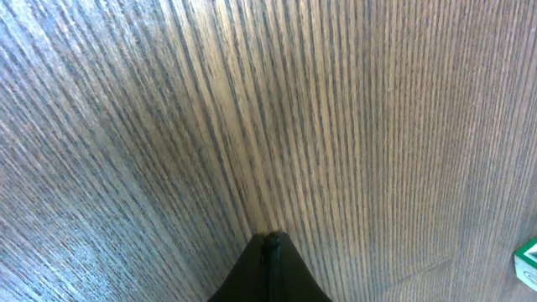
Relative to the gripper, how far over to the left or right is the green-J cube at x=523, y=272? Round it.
Probably 16 cm to the right.

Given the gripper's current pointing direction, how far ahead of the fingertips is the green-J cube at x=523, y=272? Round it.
Estimated 5 cm.

